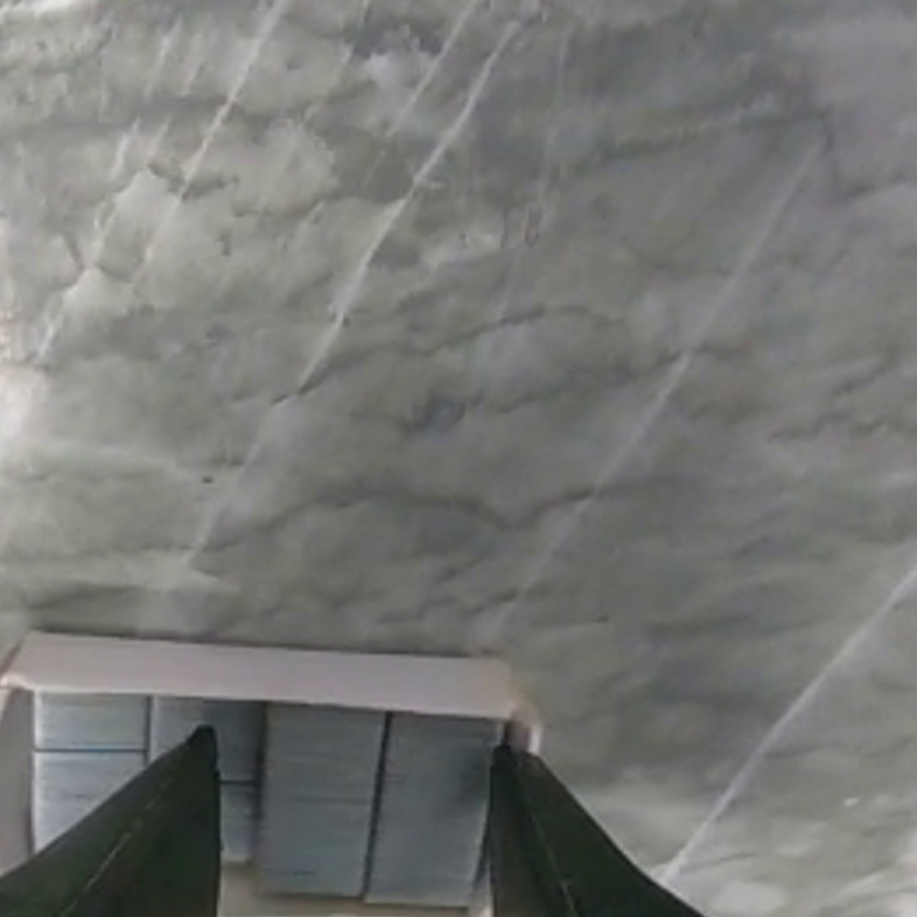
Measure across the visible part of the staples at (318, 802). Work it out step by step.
True span ≈ 1.3 cm
Edge pixels: (262, 798), (373, 807)
Span in pixels = √((373 − 262)² + (807 − 798)²) = 111 px
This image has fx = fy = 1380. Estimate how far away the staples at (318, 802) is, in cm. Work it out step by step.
Depth = focal length × true span ÷ span in pixels = 1380 × 1.3 ÷ 111 = 16.2 cm
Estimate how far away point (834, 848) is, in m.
0.18
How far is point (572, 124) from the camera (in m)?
0.13
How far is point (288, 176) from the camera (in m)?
0.13
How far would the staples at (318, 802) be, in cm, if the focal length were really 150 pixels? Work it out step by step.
Depth = focal length × true span ÷ span in pixels = 150 × 1.3 ÷ 111 = 1.8 cm
